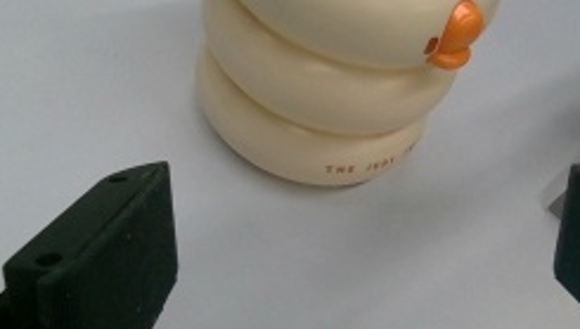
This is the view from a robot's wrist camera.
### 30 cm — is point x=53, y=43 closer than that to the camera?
Yes.

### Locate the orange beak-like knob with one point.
x=455, y=34

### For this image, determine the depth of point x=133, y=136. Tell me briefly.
Point x=133, y=136 appears at a camera distance of 21.5 cm.

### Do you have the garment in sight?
No.

